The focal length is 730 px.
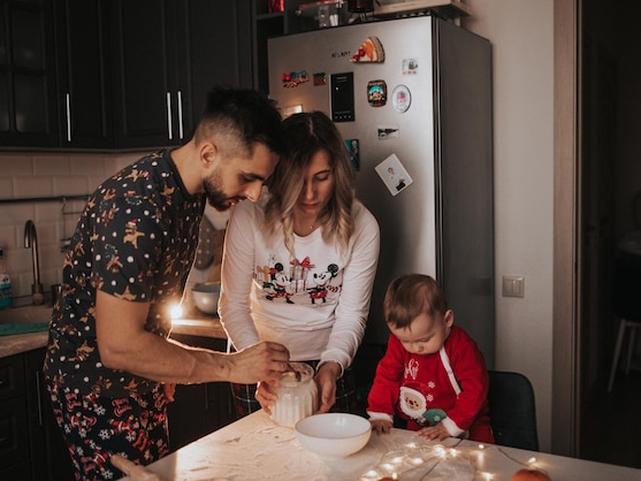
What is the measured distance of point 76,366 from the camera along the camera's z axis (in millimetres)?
1723

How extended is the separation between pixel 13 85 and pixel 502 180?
201 cm

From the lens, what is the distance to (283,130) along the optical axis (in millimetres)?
1672

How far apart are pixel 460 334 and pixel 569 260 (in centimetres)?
109

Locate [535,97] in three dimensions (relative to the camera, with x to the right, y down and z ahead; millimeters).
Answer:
(852, -567, 2898)

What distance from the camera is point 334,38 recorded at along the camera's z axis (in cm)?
258

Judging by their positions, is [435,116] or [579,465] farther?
[435,116]

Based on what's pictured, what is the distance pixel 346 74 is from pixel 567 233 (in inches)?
42.3

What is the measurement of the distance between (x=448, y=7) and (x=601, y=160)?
2421 mm

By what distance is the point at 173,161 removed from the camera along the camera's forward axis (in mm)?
1627

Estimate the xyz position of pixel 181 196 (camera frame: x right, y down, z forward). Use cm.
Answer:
(-31, -10, 163)

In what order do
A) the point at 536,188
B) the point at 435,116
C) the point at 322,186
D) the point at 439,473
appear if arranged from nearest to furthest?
the point at 439,473 < the point at 322,186 < the point at 435,116 < the point at 536,188

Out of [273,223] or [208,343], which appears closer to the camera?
[273,223]

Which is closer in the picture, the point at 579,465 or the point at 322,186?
the point at 579,465

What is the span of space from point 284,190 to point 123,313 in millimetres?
653

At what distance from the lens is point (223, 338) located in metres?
2.87

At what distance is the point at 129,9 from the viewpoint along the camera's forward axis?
3.29 metres

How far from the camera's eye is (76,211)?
353 cm

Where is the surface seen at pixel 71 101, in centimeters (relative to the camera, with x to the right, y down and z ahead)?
(-108, -60, 315)

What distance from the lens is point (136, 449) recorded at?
1.76 metres

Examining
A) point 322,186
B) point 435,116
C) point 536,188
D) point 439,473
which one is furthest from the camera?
point 536,188

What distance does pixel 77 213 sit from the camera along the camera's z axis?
11.6 feet

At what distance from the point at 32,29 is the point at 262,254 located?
1653 mm
